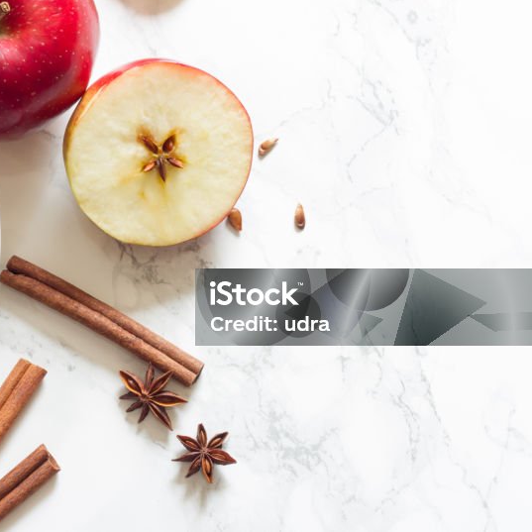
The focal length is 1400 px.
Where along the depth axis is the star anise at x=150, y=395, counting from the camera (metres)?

0.513m

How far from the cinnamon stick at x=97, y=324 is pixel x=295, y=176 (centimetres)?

9.3cm

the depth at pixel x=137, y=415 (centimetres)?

51.9cm

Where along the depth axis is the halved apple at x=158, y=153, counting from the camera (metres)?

0.498m

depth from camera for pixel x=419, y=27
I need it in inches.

21.0in

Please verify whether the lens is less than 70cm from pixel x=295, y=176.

Yes

